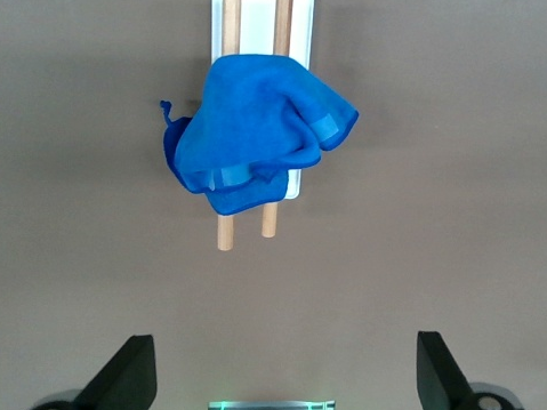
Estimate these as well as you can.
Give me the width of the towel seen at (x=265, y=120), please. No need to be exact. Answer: about 10 cm
